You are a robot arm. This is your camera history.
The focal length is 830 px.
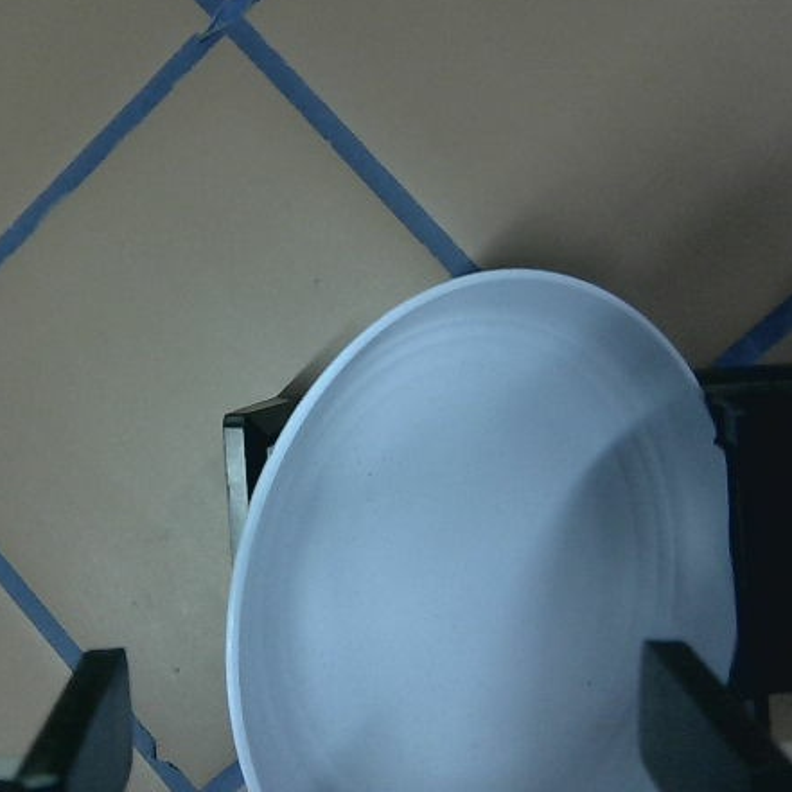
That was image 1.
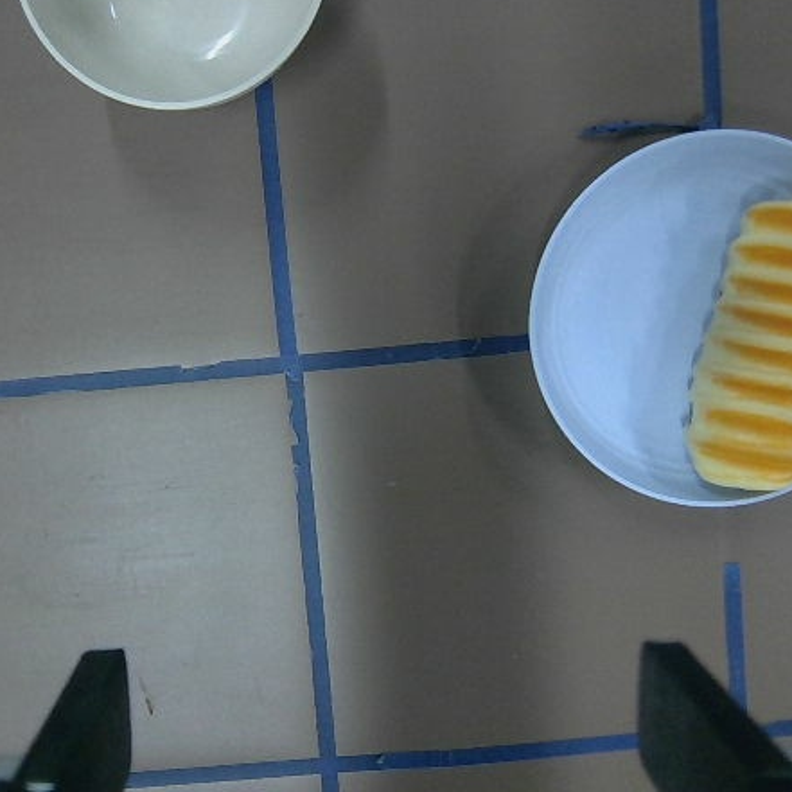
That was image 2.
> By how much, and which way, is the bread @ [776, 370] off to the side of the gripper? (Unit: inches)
right by 9.1
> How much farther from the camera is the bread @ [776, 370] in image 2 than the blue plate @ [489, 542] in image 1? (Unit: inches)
6.0
